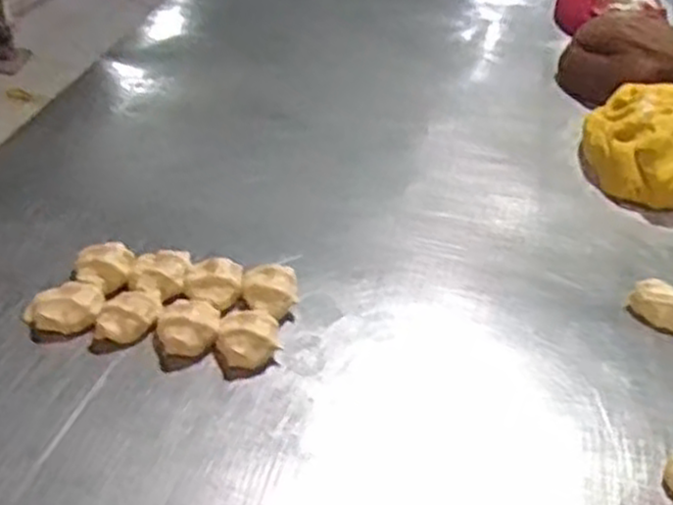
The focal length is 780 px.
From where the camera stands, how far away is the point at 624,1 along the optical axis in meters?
1.40

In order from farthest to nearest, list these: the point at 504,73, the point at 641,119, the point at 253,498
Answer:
the point at 504,73 > the point at 641,119 > the point at 253,498

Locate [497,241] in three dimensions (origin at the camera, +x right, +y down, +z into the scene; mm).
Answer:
(194, -13, 949)

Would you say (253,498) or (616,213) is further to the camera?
(616,213)

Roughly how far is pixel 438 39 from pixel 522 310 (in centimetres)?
73.8

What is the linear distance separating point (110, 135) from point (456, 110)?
0.52m

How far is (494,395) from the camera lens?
29.85 inches

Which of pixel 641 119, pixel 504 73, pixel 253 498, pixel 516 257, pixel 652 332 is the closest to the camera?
pixel 253 498

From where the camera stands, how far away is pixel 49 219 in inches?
34.97

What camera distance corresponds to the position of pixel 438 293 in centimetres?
86.1

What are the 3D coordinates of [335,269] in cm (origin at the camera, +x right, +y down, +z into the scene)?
(-0.1, 1.9, 87.7)

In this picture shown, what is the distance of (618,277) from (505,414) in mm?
265

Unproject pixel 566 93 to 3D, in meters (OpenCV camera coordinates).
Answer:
(0.366, -0.252, 1.258)

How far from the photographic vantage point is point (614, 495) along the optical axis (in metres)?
0.68

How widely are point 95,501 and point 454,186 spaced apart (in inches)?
23.88

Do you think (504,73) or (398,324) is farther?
(504,73)

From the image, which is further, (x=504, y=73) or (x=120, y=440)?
(x=504, y=73)

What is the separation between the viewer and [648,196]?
1.00 metres

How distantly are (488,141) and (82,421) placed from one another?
696mm

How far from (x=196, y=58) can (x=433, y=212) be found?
555mm

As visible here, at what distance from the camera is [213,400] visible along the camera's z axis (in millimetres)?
719

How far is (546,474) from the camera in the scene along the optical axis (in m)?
0.70

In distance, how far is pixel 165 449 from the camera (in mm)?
675
